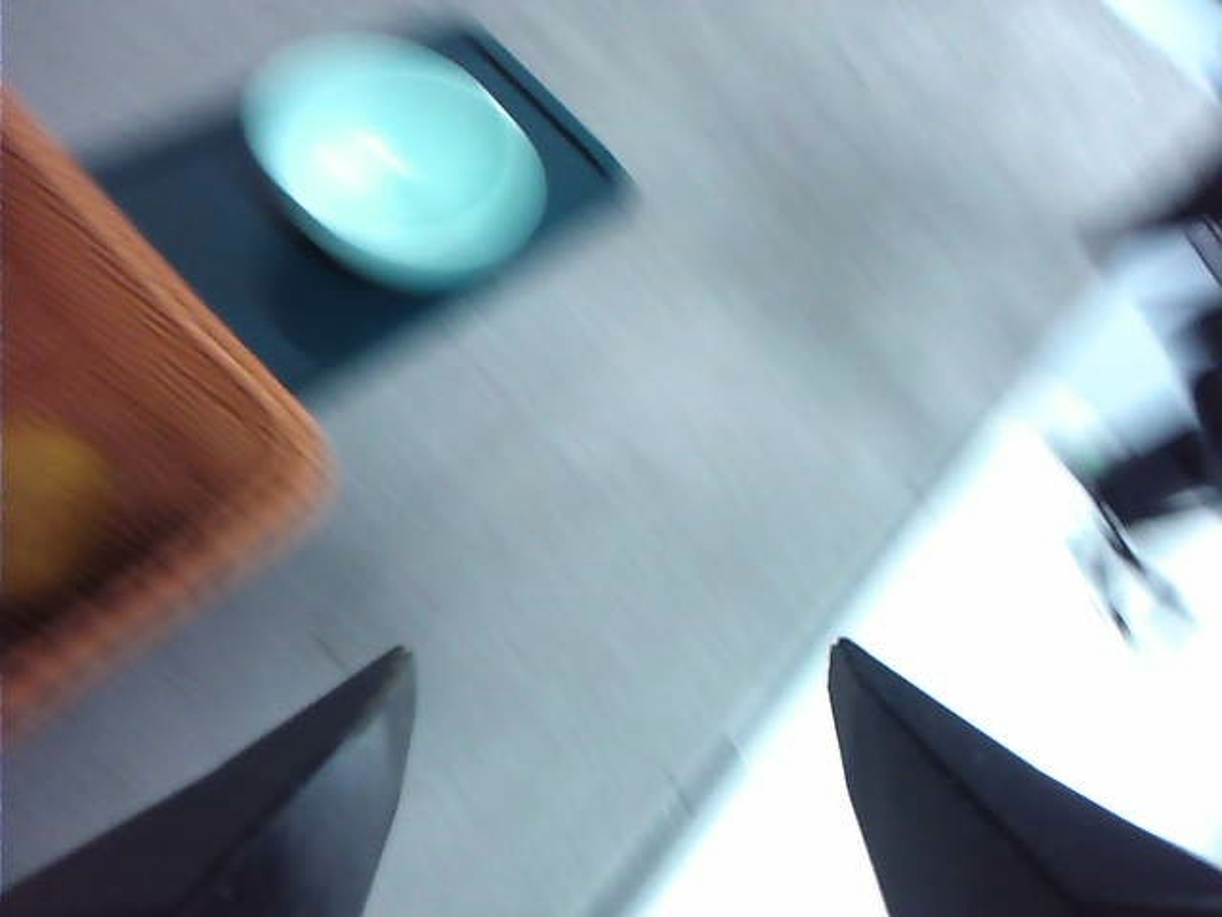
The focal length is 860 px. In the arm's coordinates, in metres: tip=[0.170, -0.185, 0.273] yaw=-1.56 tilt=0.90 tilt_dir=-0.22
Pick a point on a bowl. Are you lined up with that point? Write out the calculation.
Bowl: at (396, 161)
Spot straight below the gripper: (448, 843)
Gap right in the picture ≈ -0.059 m
Gap up in the picture ≈ 0.328 m
Picture right, in the arm's axes = (cos(yaw), sin(yaw)) = (cos(-1.56), sin(-1.56)) = (0.011, -1.000)
Picture up, in the arm's axes = (-sin(yaw), cos(yaw)) = (1.000, 0.011)
Move = gap right × picture right + gap up × picture up = -0.059 × (0.011, -1.000) + 0.328 × (1.000, 0.011) = (0.327, 0.063) m
Goal = tip + move = (0.170, -0.185) + (0.327, 0.063) = (0.497, -0.122) m
Distance to move = √(0.327² + 0.063²) = 0.333 m
Lined up (within 0.02 m)? 0.333 ≥ 0.02, so no
